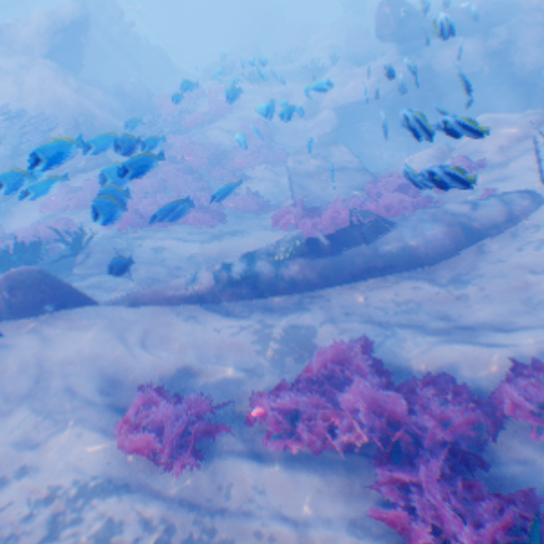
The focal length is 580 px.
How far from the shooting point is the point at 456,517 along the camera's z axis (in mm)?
6176

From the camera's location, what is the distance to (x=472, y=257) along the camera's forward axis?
35.7 feet

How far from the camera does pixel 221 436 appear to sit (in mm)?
7936

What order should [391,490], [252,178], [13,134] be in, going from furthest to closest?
[13,134]
[252,178]
[391,490]

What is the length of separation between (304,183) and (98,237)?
5.66 m

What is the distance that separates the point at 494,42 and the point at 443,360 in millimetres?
15828

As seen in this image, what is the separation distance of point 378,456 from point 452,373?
2.02m

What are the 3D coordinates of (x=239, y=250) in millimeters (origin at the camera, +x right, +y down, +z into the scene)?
(-795, -557, 13066)

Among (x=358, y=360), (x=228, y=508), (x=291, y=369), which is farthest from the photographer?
(x=291, y=369)

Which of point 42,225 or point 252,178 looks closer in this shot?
point 42,225

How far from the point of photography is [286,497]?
23.6 feet

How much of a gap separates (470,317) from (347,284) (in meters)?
2.26

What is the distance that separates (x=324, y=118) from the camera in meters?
24.3

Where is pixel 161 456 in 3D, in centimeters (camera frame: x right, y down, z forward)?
(-146, 228, 769)

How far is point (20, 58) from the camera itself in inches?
973

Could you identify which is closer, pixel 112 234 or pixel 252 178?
pixel 112 234

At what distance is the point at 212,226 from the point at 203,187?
10.7ft

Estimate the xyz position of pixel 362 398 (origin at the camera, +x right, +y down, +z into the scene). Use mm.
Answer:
(1043, 1476, 7621)

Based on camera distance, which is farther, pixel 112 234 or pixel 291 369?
pixel 112 234

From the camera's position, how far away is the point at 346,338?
953 cm

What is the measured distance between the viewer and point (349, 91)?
24.5 metres

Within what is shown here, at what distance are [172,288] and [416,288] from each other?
430 centimetres

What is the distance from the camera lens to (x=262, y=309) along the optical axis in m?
10.5
